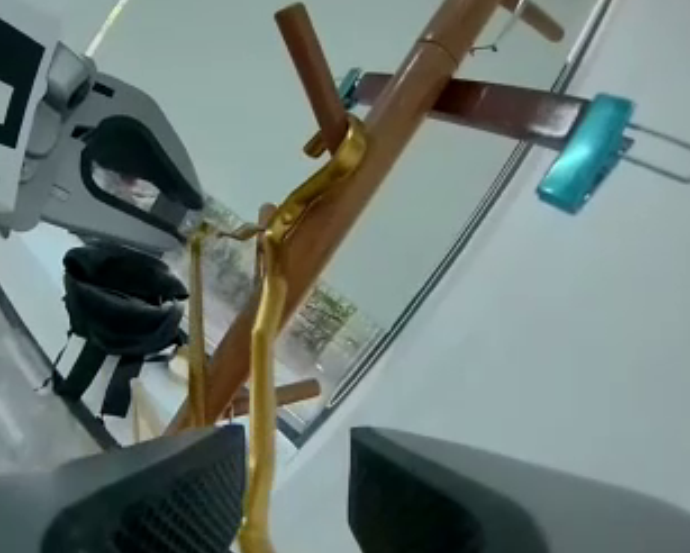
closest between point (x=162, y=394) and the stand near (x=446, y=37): The stand near (x=446, y=37)
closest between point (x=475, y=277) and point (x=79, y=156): Point (x=79, y=156)
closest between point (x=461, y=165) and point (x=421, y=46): Point (x=421, y=46)
